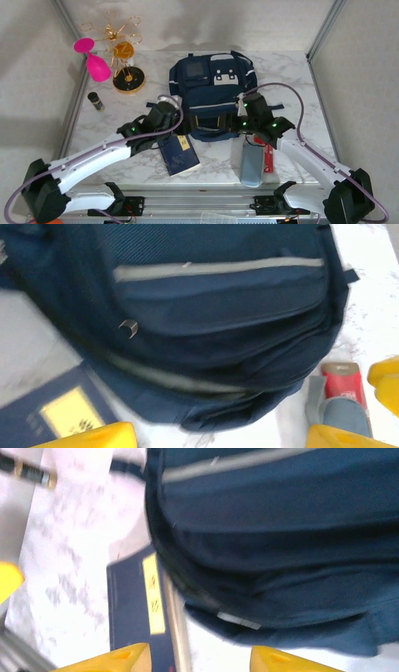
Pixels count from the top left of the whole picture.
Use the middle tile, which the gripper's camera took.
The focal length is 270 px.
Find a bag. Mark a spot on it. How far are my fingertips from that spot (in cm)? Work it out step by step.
Where the fingertips would meet: pixel (221, 438), depth ~ 9.5 cm
Bag: pixel (220, 293), depth ~ 23.8 cm
Forward = object depth - fingertip depth = 23.8 - 9.5 = 14.3 cm
Right of the fingertips ~ 0.0 cm
Down from the fingertips ~ -8.3 cm
Distance = sqrt(forward**2 + right**2 + down**2) = sqrt(14.3**2 + 0.0**2 + (-8.3)**2) = 16.5 cm
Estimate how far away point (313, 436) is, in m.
0.089
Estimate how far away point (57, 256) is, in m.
0.207
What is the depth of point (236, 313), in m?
0.239
